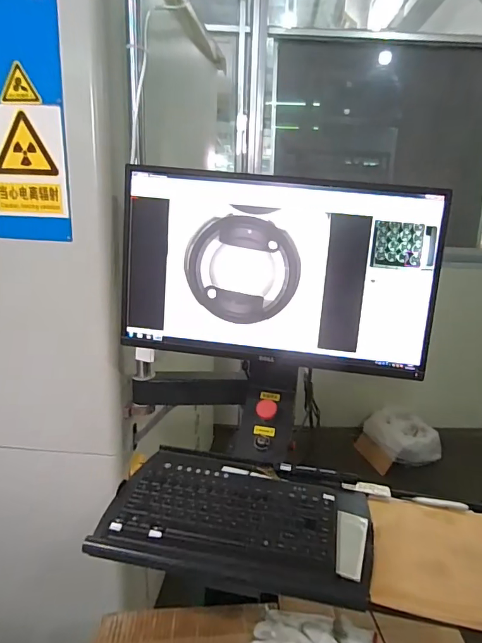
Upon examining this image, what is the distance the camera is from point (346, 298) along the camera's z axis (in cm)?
69.3

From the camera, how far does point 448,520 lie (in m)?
0.644

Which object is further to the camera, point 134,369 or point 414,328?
point 134,369

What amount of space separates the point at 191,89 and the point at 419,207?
3.062 ft

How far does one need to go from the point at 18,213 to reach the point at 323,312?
23.97 inches

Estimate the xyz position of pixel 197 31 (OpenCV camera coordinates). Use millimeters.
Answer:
(-126, -876, 1189)

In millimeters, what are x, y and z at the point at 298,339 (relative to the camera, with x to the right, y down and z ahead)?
(106, 28, 729)

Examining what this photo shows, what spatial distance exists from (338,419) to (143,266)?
5.782 feet

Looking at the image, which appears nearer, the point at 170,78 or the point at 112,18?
the point at 112,18

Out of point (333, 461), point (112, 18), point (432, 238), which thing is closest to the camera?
point (432, 238)

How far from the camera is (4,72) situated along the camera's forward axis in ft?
2.406

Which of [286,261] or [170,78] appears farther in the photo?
[170,78]

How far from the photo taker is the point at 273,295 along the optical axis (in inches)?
28.02

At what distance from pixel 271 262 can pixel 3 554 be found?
106.3 cm

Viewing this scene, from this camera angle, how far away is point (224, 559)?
57.5 cm

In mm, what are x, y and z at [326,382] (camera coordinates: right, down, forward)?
(471, 315, 2210)

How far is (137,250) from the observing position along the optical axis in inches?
29.37

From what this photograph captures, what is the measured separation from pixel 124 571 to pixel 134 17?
1.236 meters

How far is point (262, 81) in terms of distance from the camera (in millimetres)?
1723

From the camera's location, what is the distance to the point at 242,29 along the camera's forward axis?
1.719 m

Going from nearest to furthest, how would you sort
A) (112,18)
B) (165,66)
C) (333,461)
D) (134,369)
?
(112,18) → (134,369) → (165,66) → (333,461)

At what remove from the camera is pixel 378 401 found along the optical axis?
81.30 inches

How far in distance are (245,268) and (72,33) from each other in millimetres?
500
